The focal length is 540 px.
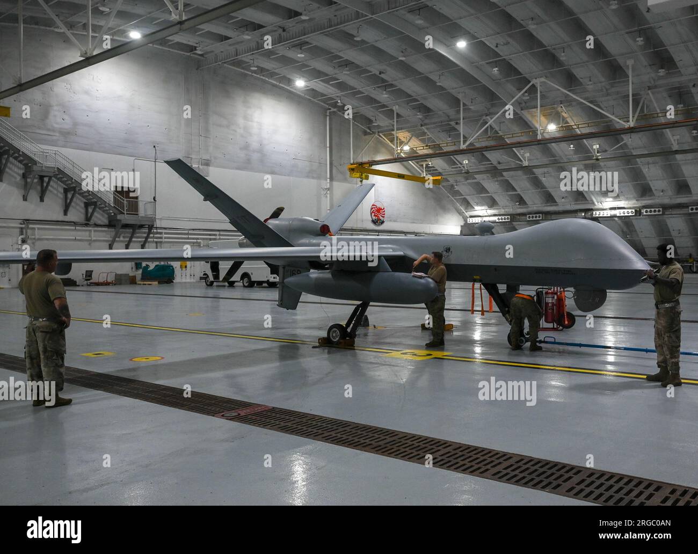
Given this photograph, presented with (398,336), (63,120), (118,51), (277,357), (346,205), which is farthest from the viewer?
(63,120)

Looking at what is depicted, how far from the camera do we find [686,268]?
40.0m

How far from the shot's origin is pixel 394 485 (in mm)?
3982

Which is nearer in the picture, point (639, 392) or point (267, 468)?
point (267, 468)

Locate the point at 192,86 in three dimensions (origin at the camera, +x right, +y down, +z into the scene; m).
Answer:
(-9.65, -11.77, 33.06)

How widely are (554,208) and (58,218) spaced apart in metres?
34.9

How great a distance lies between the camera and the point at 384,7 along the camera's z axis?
74.5 feet

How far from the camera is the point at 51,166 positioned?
27688 mm

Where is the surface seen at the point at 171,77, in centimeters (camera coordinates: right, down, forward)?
(-1069, -1205, 3231)

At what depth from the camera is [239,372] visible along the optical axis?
823 cm

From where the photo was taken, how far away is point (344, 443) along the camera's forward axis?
4.95m

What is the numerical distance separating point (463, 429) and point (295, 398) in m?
2.21

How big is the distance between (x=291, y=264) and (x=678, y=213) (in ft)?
114

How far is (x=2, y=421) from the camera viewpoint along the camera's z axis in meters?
5.67

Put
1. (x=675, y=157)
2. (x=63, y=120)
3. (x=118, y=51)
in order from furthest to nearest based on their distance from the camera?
(x=675, y=157), (x=63, y=120), (x=118, y=51)

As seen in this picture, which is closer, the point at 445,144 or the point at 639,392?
the point at 639,392

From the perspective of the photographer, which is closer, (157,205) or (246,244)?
(246,244)

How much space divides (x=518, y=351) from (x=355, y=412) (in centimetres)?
493

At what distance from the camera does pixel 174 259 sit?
8.09 meters

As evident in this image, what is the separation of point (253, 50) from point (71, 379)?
25.3 m

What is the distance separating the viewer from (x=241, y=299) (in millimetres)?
21656

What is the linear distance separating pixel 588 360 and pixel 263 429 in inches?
239

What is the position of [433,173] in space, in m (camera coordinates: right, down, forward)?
(6.95, -8.50, 44.09)
